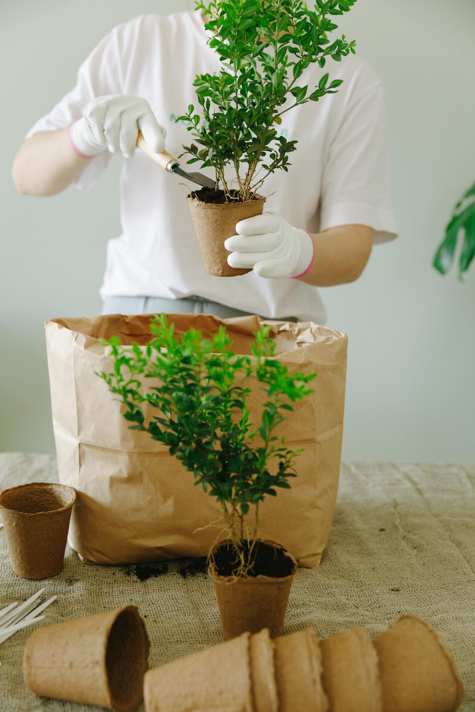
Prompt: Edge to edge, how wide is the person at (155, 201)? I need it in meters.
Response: 0.456 m

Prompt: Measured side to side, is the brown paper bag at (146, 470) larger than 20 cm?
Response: yep

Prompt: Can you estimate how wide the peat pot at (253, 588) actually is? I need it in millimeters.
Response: 90 mm

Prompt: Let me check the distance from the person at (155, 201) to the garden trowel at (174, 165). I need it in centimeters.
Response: 34.6 cm

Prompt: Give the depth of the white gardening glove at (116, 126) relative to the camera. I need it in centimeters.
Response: 99.4 cm

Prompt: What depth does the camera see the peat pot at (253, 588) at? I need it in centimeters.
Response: 71.0 cm

